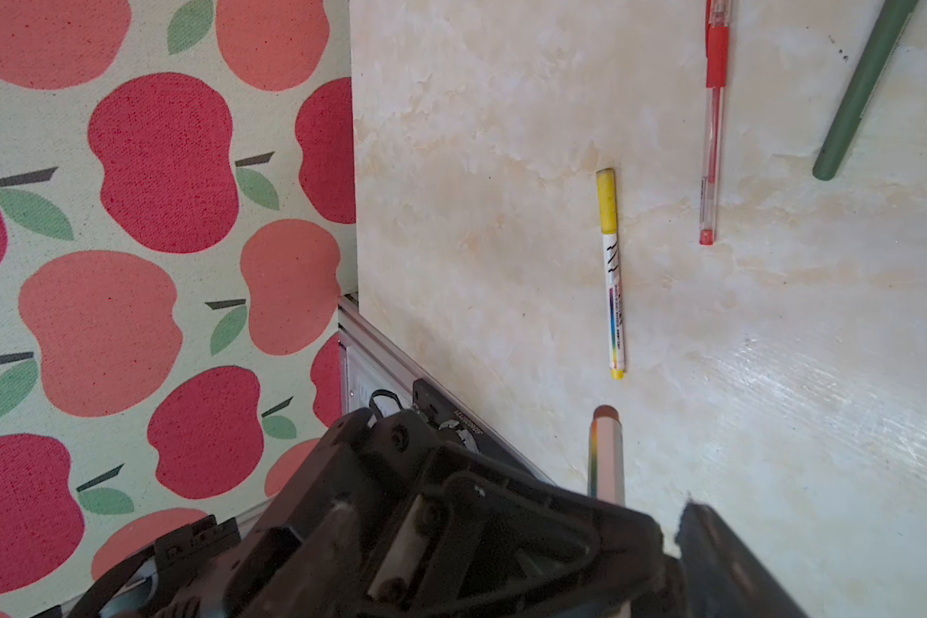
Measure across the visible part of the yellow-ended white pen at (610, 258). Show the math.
Real span ≈ 14.1 cm
Opposite edges: (605, 169), (618, 378)
Span in pixels = √((618 - 605)² + (378 - 169)²) = 209 px
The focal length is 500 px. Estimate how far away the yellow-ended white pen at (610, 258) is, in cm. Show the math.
Distance from the camera = focal length · real span / span in pixels = 500 · 14.1 / 209 = 33.7 cm
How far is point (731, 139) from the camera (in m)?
0.285
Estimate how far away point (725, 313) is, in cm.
30.4
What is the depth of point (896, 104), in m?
0.229
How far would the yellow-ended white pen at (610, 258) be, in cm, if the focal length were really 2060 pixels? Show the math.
Distance from the camera = focal length · real span / span in pixels = 2060 · 14.1 / 209 = 139.0 cm
